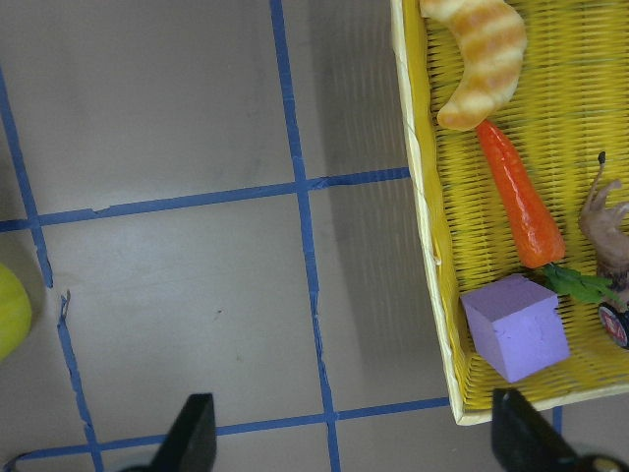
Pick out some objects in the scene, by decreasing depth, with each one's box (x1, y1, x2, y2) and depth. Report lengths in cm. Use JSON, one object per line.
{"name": "yellow-green ball", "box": [0, 265, 31, 360], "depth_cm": 40.3}
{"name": "brown toy animal figure", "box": [580, 151, 629, 313], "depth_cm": 39.7}
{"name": "yellow woven basket", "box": [391, 0, 629, 425], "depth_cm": 39.3}
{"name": "orange toy carrot", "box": [476, 120, 565, 268], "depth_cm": 38.5}
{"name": "purple foam cube", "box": [461, 274, 570, 383], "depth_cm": 36.5}
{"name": "toy croissant", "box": [420, 0, 527, 131], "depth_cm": 34.3}

